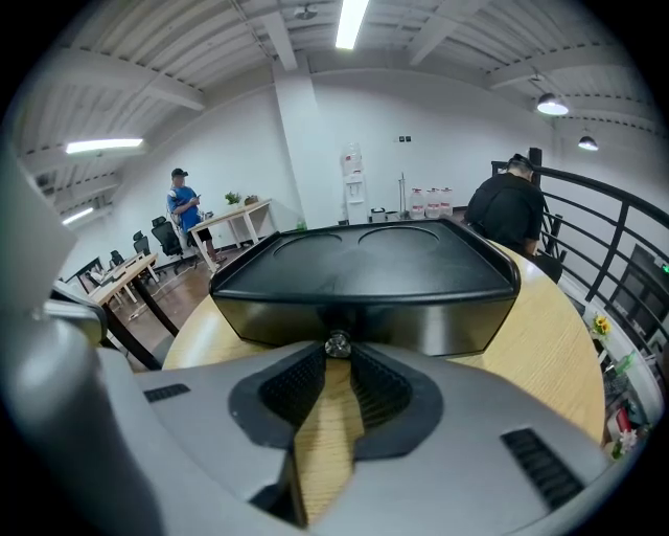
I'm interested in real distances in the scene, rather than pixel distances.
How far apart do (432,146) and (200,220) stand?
3.852 m

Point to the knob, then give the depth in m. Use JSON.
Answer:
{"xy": [337, 344], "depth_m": 0.098}

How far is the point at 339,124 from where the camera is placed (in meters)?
1.945

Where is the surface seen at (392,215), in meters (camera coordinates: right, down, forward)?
(0.899, -0.785, 2.351)

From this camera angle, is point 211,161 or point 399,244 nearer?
point 399,244

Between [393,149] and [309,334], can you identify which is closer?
[309,334]

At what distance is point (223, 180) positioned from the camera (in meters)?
2.256

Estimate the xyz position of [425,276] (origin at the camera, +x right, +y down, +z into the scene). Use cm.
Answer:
(6.2, 0.8, 9.9)

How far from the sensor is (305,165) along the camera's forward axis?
2129 millimetres

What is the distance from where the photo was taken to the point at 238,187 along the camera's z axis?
2.358 meters

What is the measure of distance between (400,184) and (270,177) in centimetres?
220.7

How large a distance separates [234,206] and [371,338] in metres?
2.807

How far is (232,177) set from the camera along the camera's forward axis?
7.392 feet

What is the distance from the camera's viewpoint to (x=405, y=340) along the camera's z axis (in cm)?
10.2

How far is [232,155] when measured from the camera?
2066mm

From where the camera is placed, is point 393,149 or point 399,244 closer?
point 399,244

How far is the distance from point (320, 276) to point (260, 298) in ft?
0.152

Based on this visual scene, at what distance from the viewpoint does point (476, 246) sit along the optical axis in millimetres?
107

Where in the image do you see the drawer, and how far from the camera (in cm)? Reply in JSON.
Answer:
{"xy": [439, 325], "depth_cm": 9.3}
